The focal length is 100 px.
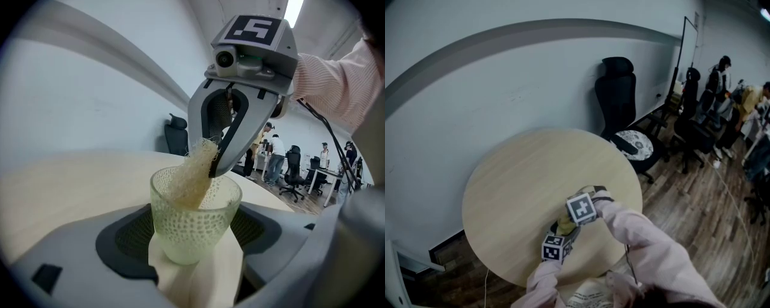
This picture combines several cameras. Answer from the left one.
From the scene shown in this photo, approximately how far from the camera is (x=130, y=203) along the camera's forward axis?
148mm

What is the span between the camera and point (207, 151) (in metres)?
0.077

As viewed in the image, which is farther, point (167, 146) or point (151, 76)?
point (167, 146)

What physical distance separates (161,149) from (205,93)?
3.592 ft

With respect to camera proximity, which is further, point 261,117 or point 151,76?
point 151,76

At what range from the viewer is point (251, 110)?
0.075 meters

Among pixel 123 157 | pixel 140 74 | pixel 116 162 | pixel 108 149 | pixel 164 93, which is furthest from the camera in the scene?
pixel 164 93

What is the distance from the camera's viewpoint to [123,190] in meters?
0.180

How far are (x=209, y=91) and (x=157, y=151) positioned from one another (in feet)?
3.465

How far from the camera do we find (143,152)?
1.955ft

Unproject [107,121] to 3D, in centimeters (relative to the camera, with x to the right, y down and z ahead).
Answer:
(-56.1, -22.0, 50.1)

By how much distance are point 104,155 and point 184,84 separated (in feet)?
3.651

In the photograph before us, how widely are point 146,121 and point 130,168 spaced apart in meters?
0.667

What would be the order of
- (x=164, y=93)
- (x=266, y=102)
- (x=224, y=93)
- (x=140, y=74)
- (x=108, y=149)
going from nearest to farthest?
(x=266, y=102), (x=224, y=93), (x=108, y=149), (x=140, y=74), (x=164, y=93)

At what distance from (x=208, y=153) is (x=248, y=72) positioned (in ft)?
0.311

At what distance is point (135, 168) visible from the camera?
12.27 inches

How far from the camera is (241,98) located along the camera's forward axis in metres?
0.080

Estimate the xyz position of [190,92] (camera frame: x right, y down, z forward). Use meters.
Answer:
(-0.037, -0.844, 1.193)

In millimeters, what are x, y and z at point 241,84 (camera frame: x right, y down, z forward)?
(51, -73, 82)

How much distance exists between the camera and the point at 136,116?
708mm

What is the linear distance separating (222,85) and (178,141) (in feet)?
3.419

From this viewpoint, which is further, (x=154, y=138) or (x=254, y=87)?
(x=154, y=138)

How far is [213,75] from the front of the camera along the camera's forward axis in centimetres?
9.8
